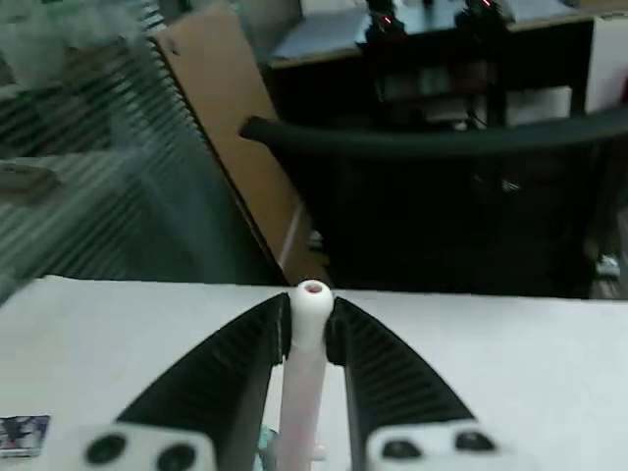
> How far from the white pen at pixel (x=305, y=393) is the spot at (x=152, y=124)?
1.052 meters
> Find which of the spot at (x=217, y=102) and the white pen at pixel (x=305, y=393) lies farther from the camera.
The spot at (x=217, y=102)
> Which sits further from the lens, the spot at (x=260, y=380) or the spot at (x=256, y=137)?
The spot at (x=256, y=137)
